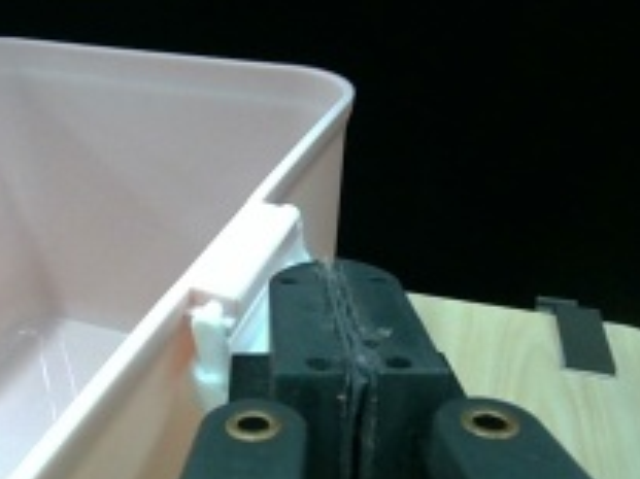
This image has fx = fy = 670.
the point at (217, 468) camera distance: 6.1 cm.
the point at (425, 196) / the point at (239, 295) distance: 97.0 cm.
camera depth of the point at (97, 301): 29.6 cm.
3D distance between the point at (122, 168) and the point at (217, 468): 21.1 cm.
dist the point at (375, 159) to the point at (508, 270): 28.4 cm.
